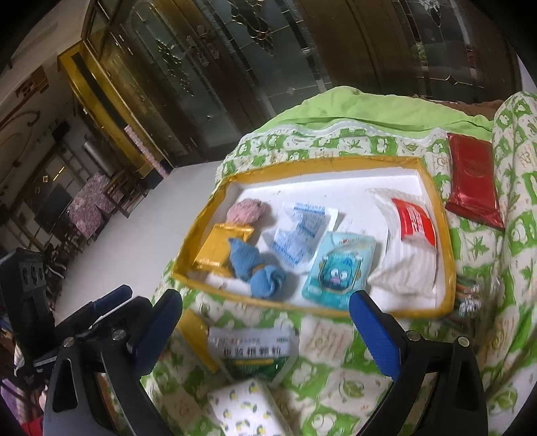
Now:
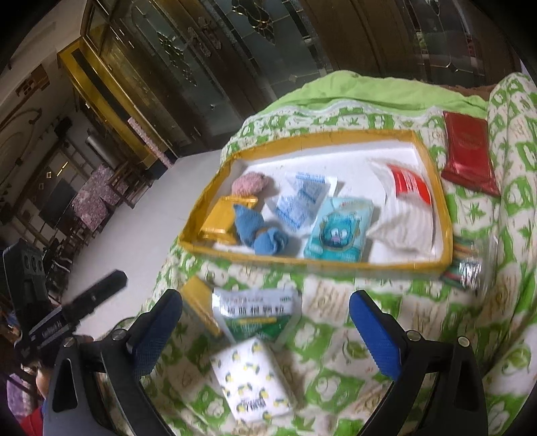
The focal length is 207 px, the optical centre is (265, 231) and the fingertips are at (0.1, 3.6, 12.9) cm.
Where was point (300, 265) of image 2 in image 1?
[298, 309]
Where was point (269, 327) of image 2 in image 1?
[266, 368]
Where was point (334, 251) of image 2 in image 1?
[333, 292]
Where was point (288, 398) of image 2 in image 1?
[285, 433]
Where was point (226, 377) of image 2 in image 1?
[223, 414]
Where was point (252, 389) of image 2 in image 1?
[249, 425]
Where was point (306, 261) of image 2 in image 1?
[305, 304]
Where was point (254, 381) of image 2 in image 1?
[252, 419]
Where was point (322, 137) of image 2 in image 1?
[323, 163]
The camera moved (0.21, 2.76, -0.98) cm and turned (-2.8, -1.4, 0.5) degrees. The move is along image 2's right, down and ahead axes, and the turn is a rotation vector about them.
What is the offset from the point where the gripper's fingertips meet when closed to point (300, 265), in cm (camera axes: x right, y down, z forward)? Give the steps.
In image 1: (298, 309)
Lens distortion: too large to triangulate
Estimated depth ≈ 16.7 cm
Right of the camera = (x − centre x) × depth / focal length = (300 − 265) × 16.7 / 207 = 2.8 cm
Down from the camera = (y − centre y) × depth / focal length = (265 − 231) × 16.7 / 207 = 2.7 cm
From the fingertips = (right, down, depth) − fingertips = (2.8, 2.7, 16.7) − (0.1, 3.6, 12.9) = (2.7, -0.9, 3.8) cm
Between the fingers? no
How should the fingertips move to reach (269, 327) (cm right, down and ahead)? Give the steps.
In image 1: (266, 368)
Lens distortion: too large to triangulate
Estimated depth ≈ 16.4 cm
Right of the camera ≈ 0.3 cm
Down from the camera ≈ 8.3 cm
From the fingertips = (right, down, depth) − fingertips = (0.3, 8.3, 16.4) − (0.1, 3.6, 12.9) = (0.2, 4.7, 3.5) cm
Between the fingers? no
